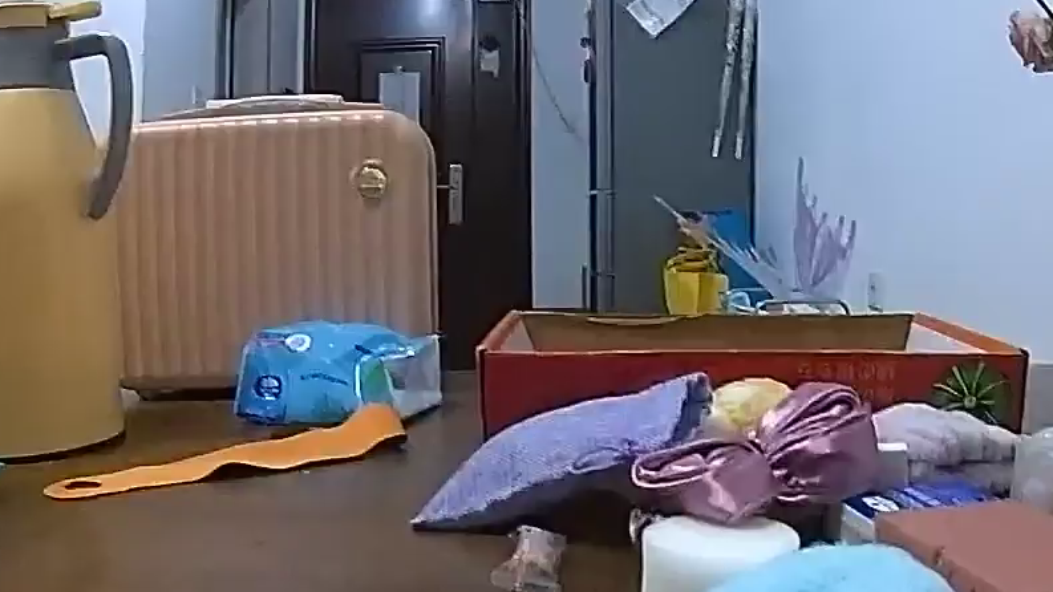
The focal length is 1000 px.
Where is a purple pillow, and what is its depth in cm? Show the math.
Location: (584, 446)
Opposite edges: (427, 503), (707, 407)
Span in pixels = sqrt((707 - 427)^2 + (503 - 407)^2) = 296 px
Physical span ≈ 13.8 cm
Depth = focal length * physical span / span in pixels = 1000 * 13.8 / 296 = 46.6 cm
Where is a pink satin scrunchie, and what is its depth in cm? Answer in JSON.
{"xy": [813, 451], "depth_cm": 41.2}
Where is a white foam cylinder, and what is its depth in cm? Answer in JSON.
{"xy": [688, 554], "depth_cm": 34.1}
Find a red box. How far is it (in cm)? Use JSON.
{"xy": [541, 363], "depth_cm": 53.3}
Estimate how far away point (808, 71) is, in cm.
264.6
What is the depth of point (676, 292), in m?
3.041
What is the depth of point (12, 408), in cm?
56.2
